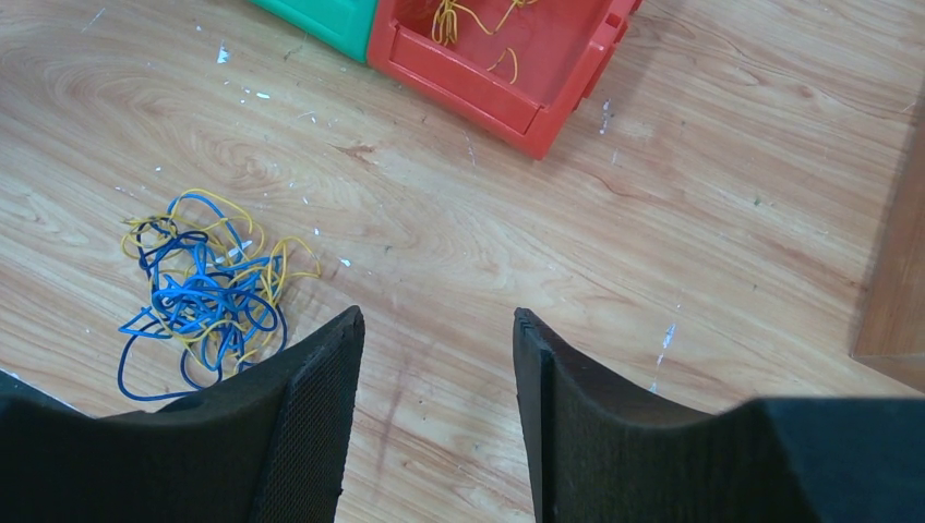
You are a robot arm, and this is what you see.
* **the red plastic bin located at (563, 33) horizontal offset from tool tip:** Right: 8 cm
* **the red plastic bin located at (563, 33) forward separation from the fingertips along the gripper's pointing direction:** 23 cm
